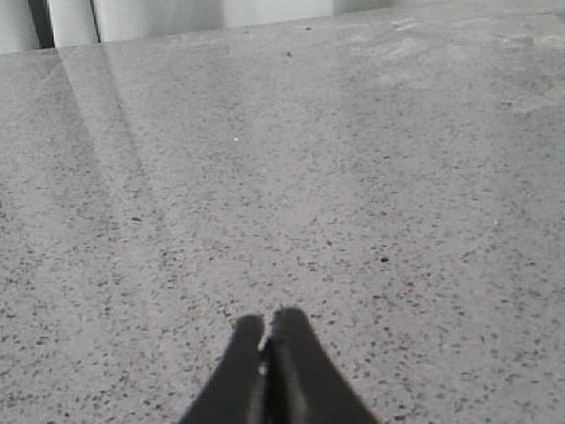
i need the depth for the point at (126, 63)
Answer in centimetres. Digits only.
56.2
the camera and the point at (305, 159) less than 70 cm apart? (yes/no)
yes
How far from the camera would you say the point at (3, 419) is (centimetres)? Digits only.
21.9
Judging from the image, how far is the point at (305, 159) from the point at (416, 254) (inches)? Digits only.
4.3
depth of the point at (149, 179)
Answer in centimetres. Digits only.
36.4
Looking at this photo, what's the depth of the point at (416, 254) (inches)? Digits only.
10.8
